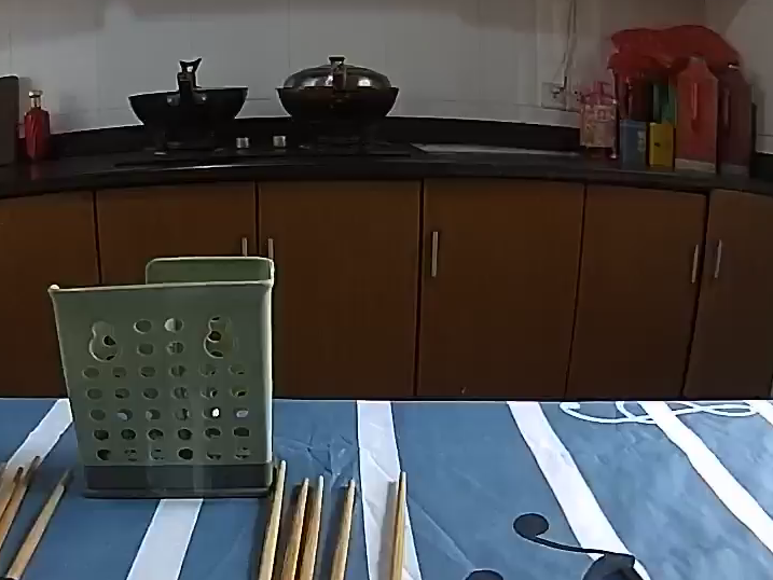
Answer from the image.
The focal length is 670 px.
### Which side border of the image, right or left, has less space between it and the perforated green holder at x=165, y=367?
left

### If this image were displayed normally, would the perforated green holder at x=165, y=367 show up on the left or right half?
left

